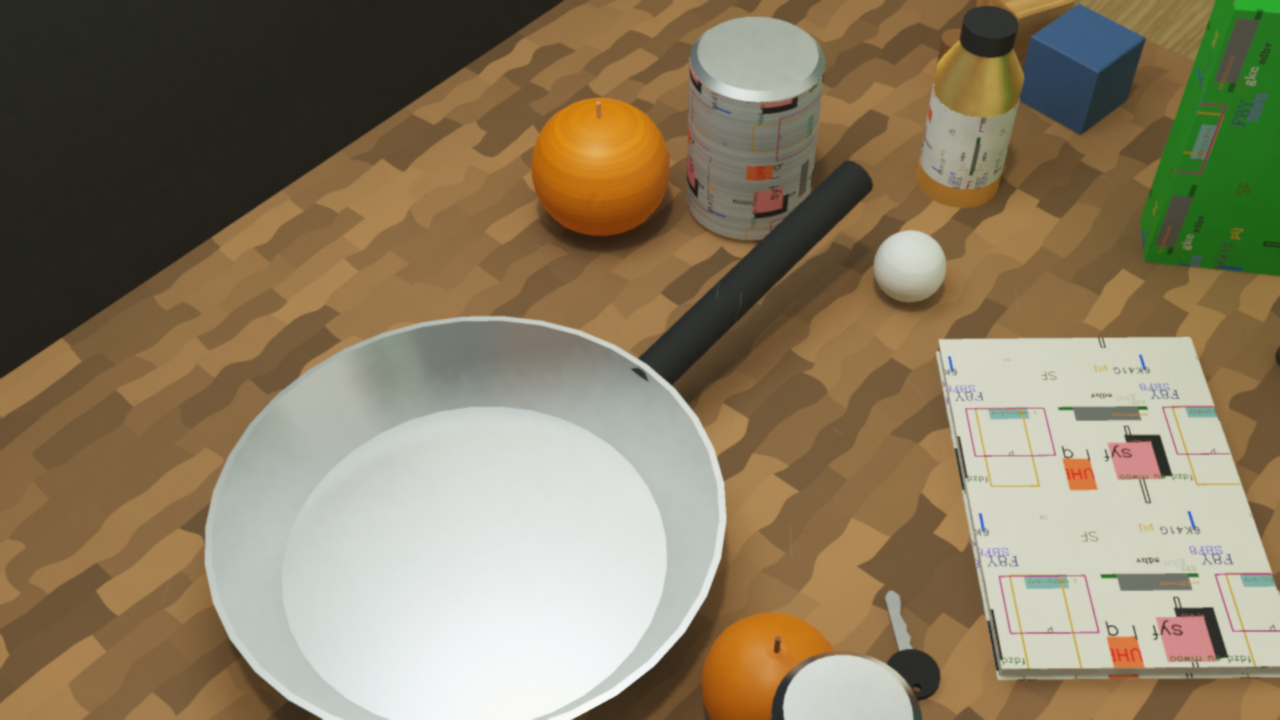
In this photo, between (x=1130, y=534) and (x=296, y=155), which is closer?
(x=1130, y=534)

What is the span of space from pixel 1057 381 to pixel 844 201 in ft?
0.483

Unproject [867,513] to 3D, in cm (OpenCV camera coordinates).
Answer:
(11.3, 7.7, 72.8)

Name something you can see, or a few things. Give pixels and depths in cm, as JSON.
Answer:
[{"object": "key", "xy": [909, 657], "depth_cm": 67.1}, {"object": "can", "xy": [752, 124], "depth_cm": 78.6}]

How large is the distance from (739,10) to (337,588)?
0.514 meters

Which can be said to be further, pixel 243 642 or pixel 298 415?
pixel 298 415

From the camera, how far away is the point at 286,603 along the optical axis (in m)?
0.691

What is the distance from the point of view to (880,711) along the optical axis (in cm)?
51.0

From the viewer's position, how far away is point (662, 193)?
0.835m

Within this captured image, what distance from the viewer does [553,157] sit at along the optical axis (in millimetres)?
813

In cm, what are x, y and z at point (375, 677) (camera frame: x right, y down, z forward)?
(-12.0, 14.5, 66.5)

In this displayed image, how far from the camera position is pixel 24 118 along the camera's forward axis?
0.807 m

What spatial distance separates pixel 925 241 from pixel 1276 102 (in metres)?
0.190

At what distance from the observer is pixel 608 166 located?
2.642 ft

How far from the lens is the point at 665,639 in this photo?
635 mm

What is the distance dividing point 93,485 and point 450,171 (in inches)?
11.32

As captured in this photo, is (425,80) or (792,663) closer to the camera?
(792,663)

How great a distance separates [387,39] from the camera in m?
1.004
